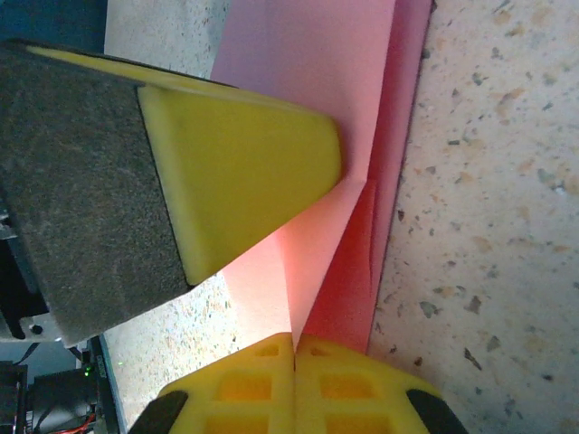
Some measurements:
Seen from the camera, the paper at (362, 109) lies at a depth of 8 centimeters.
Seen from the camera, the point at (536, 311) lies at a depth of 6 centimeters.
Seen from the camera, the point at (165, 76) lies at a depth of 6 centimeters.
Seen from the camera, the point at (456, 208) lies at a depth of 7 centimeters.
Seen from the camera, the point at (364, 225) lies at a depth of 8 centimeters.
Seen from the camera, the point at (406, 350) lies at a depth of 8 centimeters.
